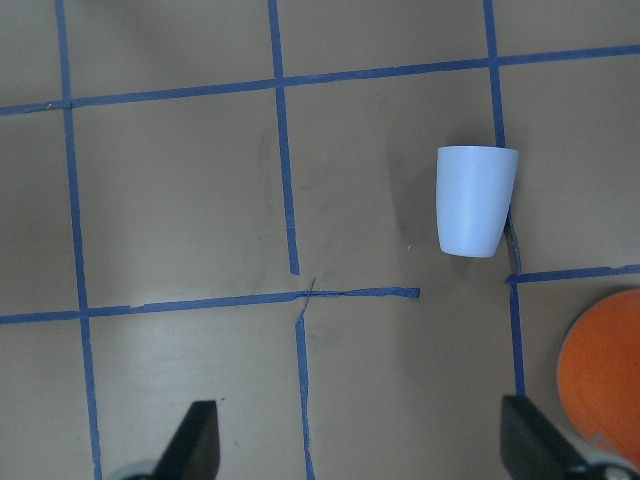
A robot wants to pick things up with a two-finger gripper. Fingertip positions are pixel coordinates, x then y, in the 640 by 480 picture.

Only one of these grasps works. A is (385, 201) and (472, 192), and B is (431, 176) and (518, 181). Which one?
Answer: B

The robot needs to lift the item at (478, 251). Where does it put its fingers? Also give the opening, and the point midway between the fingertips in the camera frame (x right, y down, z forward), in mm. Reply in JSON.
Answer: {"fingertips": [[427, 201], [516, 207]], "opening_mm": 90, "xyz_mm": [153, -38, 472]}

